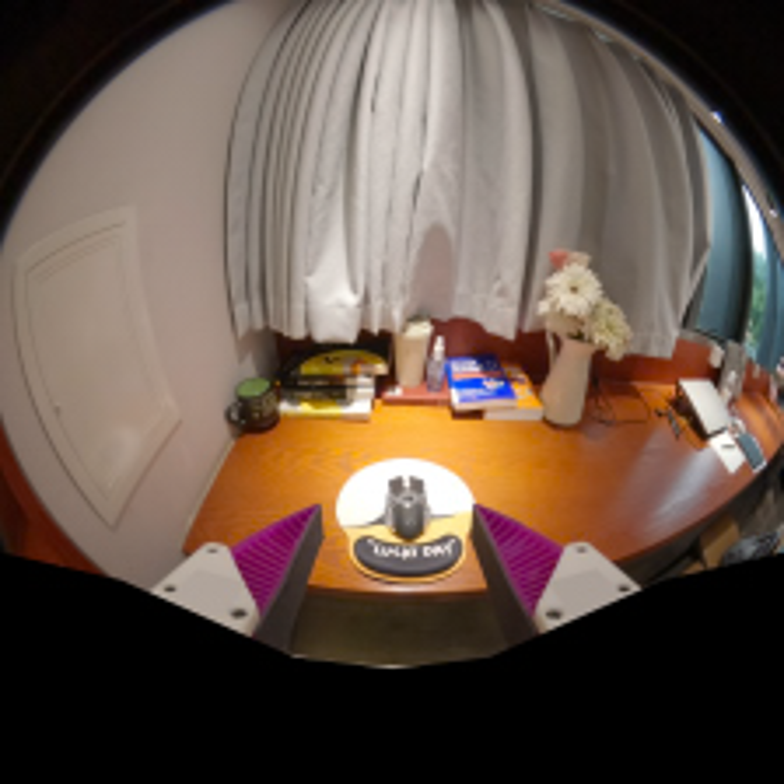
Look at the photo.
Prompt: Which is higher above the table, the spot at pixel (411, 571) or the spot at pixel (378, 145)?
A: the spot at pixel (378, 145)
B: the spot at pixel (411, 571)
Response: A

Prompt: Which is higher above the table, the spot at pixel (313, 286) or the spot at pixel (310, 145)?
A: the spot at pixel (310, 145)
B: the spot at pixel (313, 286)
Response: A

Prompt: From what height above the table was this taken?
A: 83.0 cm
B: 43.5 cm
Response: B

